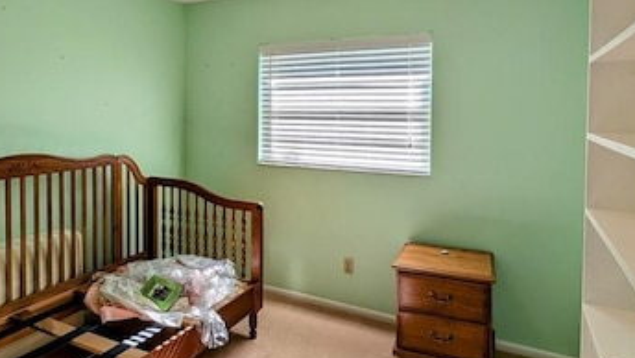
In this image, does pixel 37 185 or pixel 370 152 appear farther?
pixel 370 152

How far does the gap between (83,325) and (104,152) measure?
3.96 feet

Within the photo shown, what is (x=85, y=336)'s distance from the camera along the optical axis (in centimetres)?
213

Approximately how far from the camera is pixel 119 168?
286cm

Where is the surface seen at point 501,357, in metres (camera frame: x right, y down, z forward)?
(1.04, 1.00, 2.87)

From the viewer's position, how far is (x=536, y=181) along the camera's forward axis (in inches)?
108

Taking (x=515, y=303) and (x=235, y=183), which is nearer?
(x=515, y=303)

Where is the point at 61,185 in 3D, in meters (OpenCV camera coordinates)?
(-1.53, 0.03, 2.51)

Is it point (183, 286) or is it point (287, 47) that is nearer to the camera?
point (183, 286)

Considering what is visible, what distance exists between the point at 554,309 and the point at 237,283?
1836 mm

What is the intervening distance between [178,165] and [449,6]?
2.39m

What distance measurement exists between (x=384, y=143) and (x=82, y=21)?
7.08ft

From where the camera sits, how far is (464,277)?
250 cm

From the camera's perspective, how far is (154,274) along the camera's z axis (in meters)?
2.61

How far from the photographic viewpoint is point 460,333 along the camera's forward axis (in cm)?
255

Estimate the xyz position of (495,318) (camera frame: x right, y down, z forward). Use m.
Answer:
(1.04, 0.81, 2.94)

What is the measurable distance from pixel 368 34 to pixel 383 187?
41.0 inches

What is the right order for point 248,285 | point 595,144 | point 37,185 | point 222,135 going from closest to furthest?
point 595,144 → point 37,185 → point 248,285 → point 222,135

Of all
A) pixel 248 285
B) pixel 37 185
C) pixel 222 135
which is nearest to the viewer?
pixel 37 185

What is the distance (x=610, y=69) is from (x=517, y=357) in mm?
1878

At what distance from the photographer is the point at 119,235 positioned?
2909 millimetres

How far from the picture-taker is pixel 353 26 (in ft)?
9.83

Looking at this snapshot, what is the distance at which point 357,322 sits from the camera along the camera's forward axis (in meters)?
3.17
